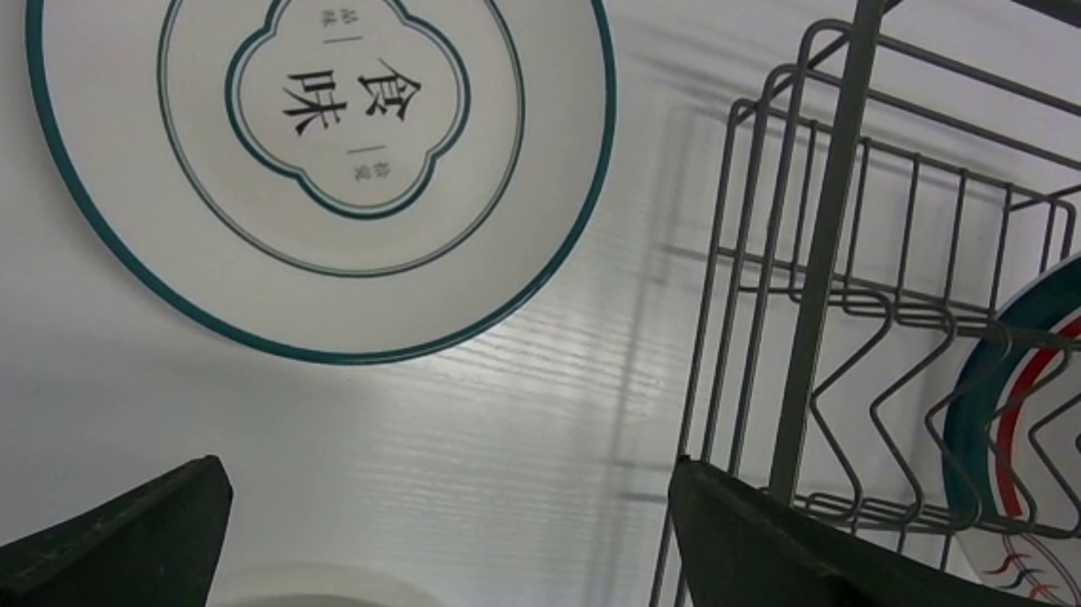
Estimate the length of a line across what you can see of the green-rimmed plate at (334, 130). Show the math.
True size ≈ 19.5 cm
Opposite edges: (50, 142), (609, 142)
Size in pixels = 609 − 50 = 559 px
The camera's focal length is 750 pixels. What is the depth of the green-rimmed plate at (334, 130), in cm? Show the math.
Depth = focal length × true size ÷ size in pixels = 750 × 19.5 ÷ 559 = 26.2 cm
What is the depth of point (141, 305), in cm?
25.8
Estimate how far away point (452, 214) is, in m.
0.286
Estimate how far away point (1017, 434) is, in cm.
35.6
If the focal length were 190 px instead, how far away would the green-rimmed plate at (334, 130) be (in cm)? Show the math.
Depth = focal length × true size ÷ size in pixels = 190 × 19.5 ÷ 559 = 6.6 cm
